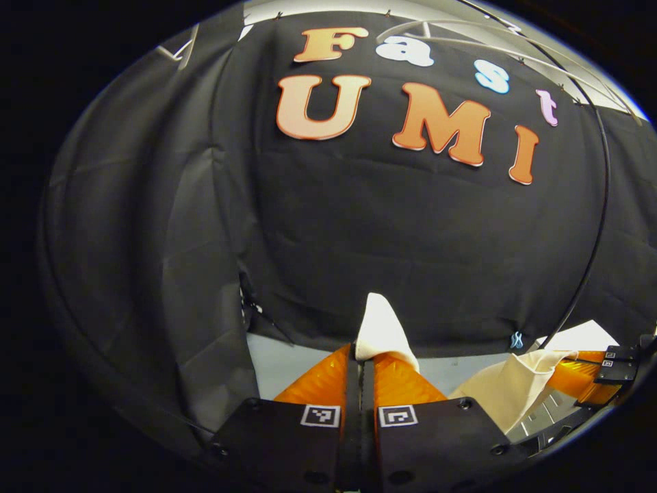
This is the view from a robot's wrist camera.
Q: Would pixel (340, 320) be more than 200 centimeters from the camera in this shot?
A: No.
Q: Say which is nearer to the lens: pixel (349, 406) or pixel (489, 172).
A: Pixel (349, 406).
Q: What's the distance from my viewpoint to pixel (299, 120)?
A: 61.7 centimeters.
